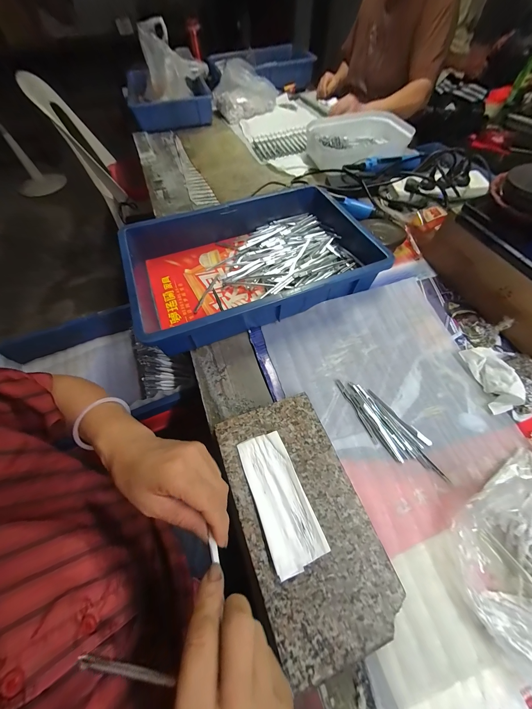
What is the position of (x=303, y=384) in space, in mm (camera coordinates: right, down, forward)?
(59, 47, 369)

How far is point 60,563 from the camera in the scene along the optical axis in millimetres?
200

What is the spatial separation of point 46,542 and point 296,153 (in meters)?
1.015

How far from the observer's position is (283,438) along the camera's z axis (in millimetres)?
304

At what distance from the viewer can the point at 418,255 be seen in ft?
1.687

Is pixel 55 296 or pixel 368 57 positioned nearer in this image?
pixel 368 57

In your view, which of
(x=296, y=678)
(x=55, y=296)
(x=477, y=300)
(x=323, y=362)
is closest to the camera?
(x=296, y=678)

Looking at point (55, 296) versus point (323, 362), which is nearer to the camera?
point (323, 362)

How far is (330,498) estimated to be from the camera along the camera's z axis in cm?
27.1

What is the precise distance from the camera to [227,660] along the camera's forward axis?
14.3 cm

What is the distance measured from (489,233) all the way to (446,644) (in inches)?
20.80

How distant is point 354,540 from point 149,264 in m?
0.580

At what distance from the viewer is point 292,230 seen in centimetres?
53.2

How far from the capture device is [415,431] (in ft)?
1.091

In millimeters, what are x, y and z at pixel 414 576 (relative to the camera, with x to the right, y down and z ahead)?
(162, 241, 259)

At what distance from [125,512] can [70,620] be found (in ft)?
0.383

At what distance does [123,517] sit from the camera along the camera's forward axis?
0.295 metres

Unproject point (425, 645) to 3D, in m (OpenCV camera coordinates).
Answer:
(0.156, 0.285, 0.233)

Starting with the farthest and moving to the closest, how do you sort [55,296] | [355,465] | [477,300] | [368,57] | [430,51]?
1. [55,296]
2. [368,57]
3. [430,51]
4. [477,300]
5. [355,465]

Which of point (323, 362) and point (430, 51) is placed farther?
point (430, 51)

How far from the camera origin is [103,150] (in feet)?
3.915

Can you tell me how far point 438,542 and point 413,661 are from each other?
10.5cm

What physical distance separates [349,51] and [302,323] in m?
1.359
